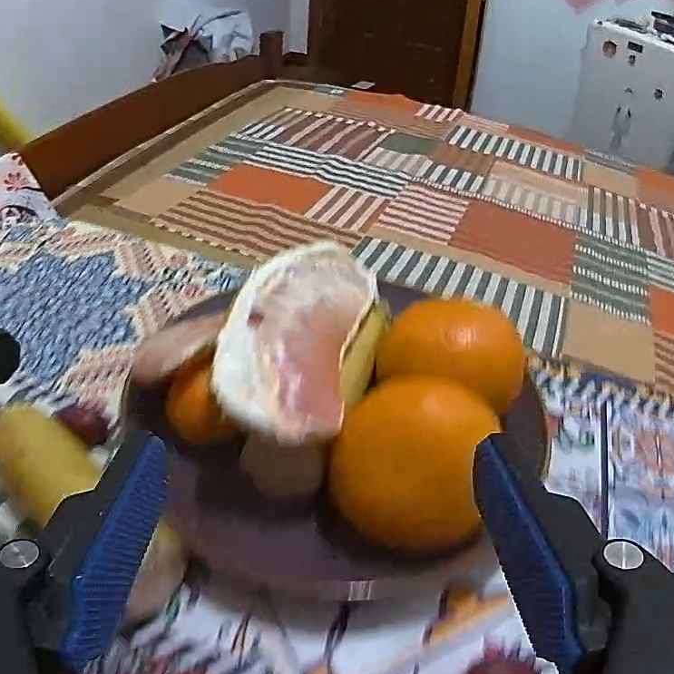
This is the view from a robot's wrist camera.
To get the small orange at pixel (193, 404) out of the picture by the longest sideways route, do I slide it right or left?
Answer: right
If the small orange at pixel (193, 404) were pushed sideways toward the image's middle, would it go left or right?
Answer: right
